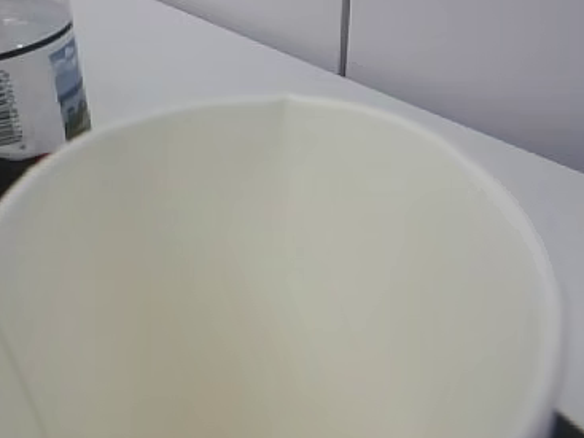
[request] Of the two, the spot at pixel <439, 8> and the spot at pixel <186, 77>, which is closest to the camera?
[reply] spot at pixel <439, 8>
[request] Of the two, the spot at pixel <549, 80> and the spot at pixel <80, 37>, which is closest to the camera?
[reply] spot at pixel <549, 80>
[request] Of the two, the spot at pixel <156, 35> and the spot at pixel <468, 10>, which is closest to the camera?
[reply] spot at pixel <468, 10>
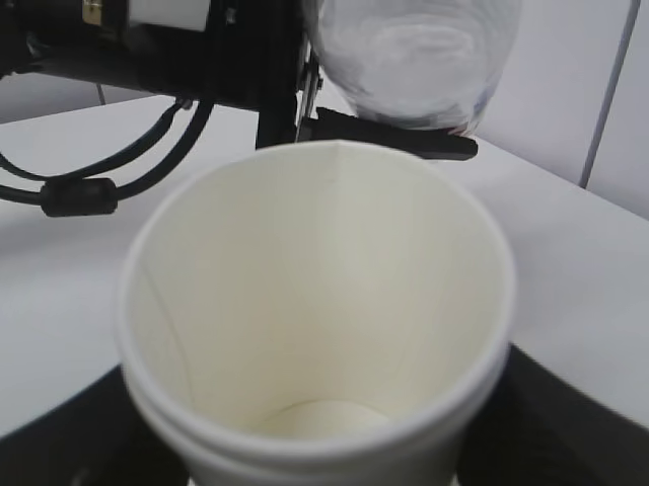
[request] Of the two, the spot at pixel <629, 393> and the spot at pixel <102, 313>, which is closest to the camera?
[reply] spot at pixel <629, 393>
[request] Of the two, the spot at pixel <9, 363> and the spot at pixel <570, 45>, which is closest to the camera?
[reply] spot at pixel <9, 363>
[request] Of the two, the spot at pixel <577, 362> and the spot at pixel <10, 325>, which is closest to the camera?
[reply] spot at pixel <577, 362>
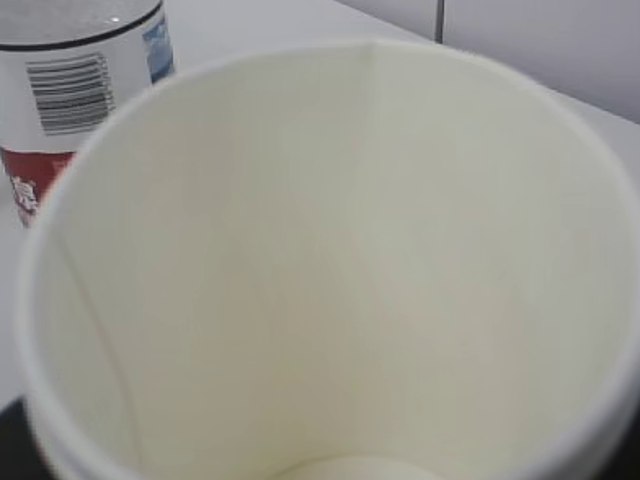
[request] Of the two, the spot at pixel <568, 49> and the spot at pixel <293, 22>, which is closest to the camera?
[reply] spot at pixel <568, 49>
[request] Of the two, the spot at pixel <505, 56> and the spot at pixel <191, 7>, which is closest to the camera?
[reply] spot at pixel <505, 56>
